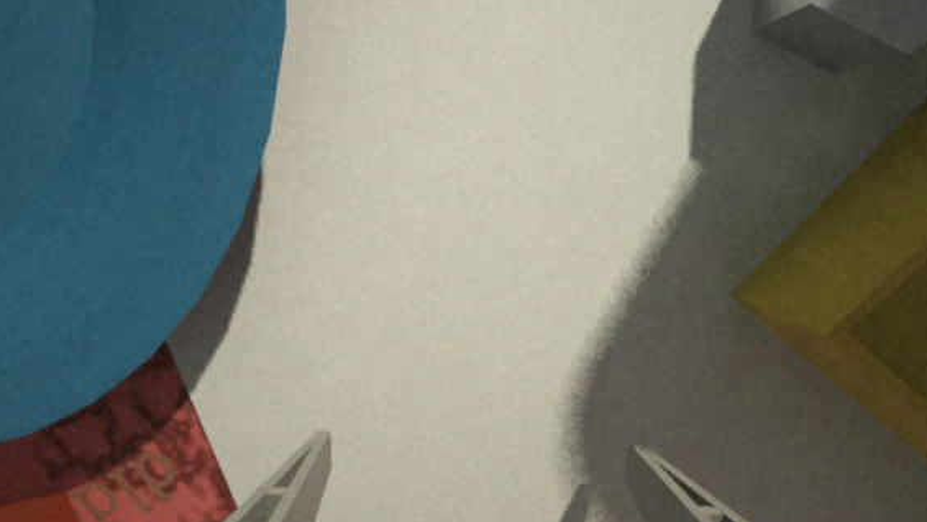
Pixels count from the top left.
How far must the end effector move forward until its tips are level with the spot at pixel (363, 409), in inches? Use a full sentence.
Along the gripper's pointing direction, the spot at pixel (363, 409) lies ahead of the fingertips by 0.5 in.
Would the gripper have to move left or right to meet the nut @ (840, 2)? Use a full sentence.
From the hand's current position, the nut @ (840, 2) is to the right.
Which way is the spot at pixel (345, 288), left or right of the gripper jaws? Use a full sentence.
From the hand's current position, the spot at pixel (345, 288) is to the left.
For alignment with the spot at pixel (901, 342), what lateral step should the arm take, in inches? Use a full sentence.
The TCP must translate sideways to align with the spot at pixel (901, 342), by 3.6 in to the right.
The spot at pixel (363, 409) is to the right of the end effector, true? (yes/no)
no
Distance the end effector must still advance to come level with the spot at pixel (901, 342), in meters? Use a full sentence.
The approach-axis offset between the TCP and the spot at pixel (901, 342) is 0.009 m.
